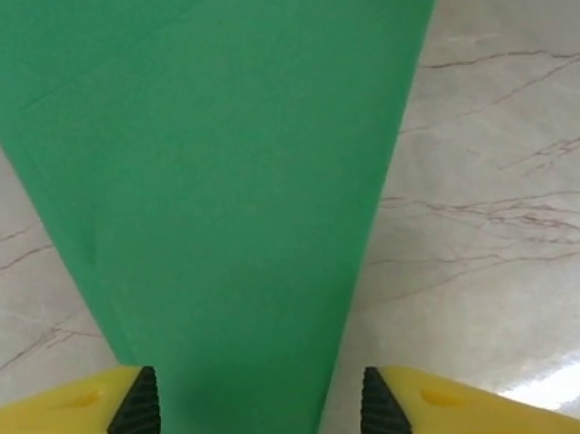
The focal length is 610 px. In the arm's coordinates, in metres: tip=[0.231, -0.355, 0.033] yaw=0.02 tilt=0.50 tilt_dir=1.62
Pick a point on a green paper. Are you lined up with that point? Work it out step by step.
Green paper: at (189, 74)
Going straight down, the gripper lands at: (259, 377)
Error right in the picture ≈ -0.012 m
Error up in the picture ≈ 0.051 m
Picture right, in the arm's axes = (cos(yaw), sin(yaw)) = (cos(0.02), sin(0.02)) = (1.000, 0.020)
Picture up, in the arm's axes = (-sin(yaw), cos(yaw)) = (-0.020, 1.000)
Move = error right × picture right + error up × picture up = -0.012 × (1.000, 0.020) + 0.051 × (-0.020, 1.000) = (-0.013, 0.051) m
Target = tip + move = (0.231, -0.355) + (-0.013, 0.051) = (0.218, -0.304) m
Length of the move = √((-0.013)² + 0.051²) = 0.053 m
Lined up (within 0.02 m)? 0.053 ≥ 0.02, so no
